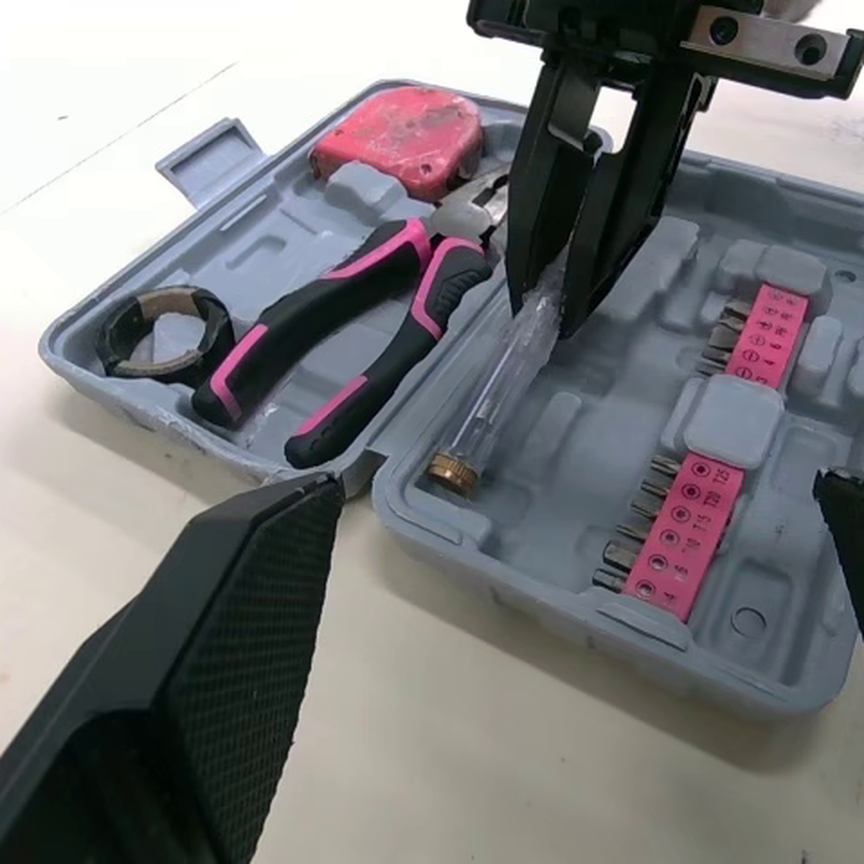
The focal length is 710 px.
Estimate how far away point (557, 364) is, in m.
0.225
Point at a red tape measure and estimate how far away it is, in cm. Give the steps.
Pixel: (396, 134)
Edges: (340, 122), (480, 156)
Size in the image = √((480 − 340)² + (156 − 122)²) = 144 px
True size ≈ 5.8 cm
Distance = focal length × true size / size in the image = 710 × 5.8 / 144 = 28.6 cm
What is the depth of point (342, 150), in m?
0.273
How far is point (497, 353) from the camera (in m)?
0.200
